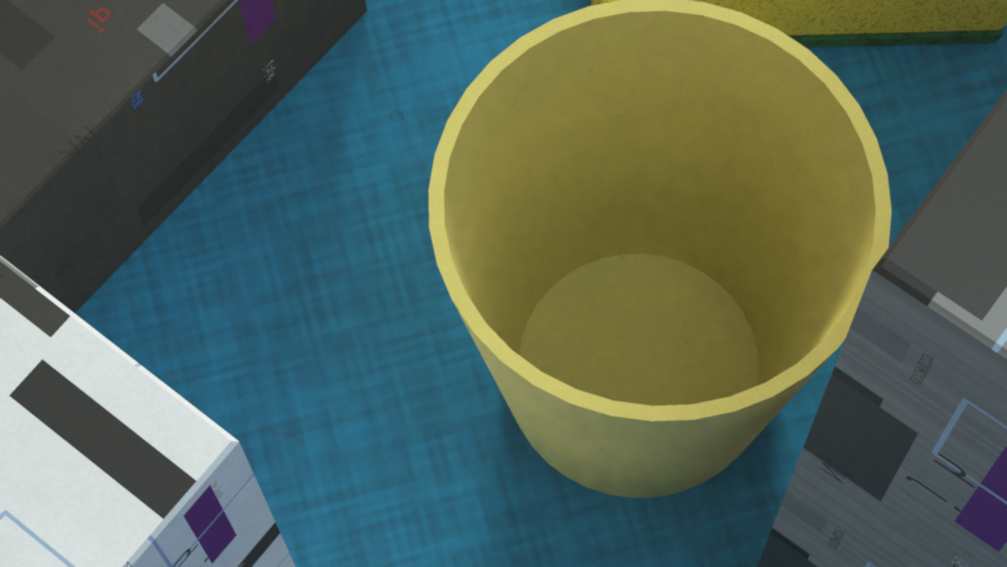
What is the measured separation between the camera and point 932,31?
520mm

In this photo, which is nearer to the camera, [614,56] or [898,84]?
[614,56]

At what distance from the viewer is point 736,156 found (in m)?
0.456

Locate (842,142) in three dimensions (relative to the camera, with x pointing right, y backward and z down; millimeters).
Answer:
(68, -417, -28)

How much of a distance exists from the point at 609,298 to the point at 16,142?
143 mm

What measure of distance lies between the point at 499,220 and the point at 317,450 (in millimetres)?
78

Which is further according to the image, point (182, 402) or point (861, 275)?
point (861, 275)

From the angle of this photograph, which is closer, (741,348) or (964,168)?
(964,168)

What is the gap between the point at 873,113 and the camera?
521 mm

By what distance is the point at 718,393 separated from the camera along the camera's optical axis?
490mm

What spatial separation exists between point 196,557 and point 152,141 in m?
0.159

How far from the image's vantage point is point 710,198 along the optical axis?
1.556 feet

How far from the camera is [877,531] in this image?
1.179 ft

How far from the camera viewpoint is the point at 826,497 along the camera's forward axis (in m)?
0.363

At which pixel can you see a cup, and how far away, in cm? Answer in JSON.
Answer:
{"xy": [655, 234], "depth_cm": 49.5}

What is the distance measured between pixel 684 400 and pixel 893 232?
6.9 cm

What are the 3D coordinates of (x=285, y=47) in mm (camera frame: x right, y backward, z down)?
(-53, -506, -57)

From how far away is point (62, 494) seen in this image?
32.3 cm
